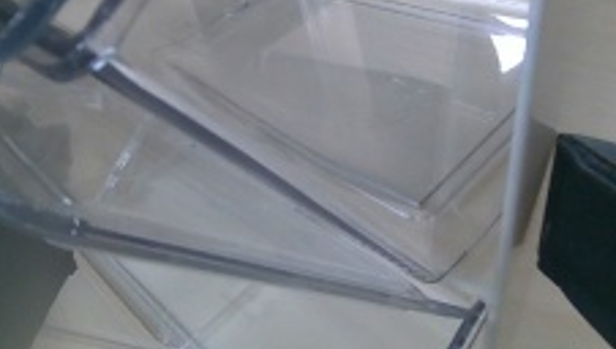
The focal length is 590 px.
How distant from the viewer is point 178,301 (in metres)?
0.30

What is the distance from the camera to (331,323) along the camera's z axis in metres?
0.27

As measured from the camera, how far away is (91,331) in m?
0.29

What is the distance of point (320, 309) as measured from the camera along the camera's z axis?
10.88 inches

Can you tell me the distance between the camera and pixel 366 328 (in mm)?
264

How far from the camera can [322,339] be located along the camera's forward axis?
26.5 centimetres

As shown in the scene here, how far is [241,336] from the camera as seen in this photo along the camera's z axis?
0.900 ft

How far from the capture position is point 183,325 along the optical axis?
285mm

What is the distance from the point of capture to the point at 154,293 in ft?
0.99
